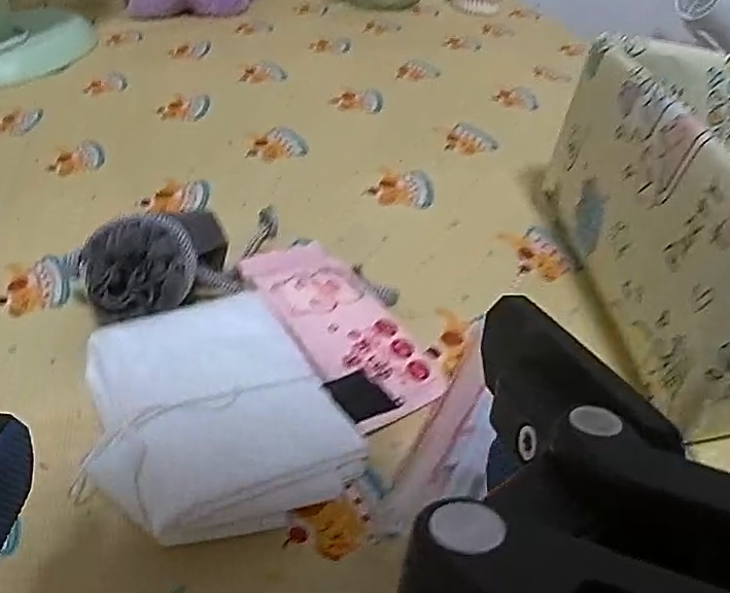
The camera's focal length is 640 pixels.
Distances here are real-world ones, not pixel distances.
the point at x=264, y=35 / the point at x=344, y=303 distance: 14.3 inches
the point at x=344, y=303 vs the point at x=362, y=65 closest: The point at x=344, y=303
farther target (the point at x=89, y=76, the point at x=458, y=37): The point at x=458, y=37
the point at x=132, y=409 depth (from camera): 7.2 inches
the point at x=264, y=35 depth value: 20.3 inches
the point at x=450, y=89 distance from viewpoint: 17.5 inches
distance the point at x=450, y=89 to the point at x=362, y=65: 2.9 inches
